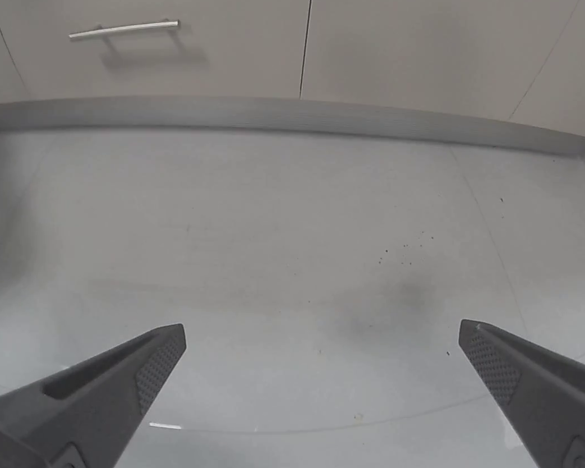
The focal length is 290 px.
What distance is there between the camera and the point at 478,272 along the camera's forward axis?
15.43 inches

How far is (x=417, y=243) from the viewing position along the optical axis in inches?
16.22

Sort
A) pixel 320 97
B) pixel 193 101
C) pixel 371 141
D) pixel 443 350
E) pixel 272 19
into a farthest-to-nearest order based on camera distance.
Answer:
pixel 371 141 → pixel 193 101 → pixel 320 97 → pixel 443 350 → pixel 272 19

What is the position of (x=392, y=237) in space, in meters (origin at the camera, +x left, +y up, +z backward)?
(-0.146, -0.007, -0.415)

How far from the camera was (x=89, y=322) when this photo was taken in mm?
324

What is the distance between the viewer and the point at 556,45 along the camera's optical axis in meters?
0.269

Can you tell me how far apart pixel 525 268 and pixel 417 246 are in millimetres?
201

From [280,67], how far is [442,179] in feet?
1.134

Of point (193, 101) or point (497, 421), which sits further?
point (193, 101)

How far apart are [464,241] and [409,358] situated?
0.688ft

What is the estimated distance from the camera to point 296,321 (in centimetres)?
35.0

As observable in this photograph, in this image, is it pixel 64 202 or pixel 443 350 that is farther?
pixel 64 202

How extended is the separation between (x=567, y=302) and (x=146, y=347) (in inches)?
22.89

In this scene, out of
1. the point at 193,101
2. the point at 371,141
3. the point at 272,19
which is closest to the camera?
the point at 272,19

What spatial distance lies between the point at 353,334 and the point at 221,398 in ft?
0.545

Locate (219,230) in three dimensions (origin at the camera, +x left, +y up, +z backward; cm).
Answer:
(10.2, 0.3, -40.3)

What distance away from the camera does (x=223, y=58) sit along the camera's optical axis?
12.97 inches

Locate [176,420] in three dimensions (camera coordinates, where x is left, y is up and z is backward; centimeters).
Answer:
(12.6, -20.3, -28.5)

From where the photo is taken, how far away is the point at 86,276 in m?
0.352

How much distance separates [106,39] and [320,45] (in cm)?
28.5

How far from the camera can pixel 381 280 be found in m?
0.381

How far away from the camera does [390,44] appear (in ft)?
1.009
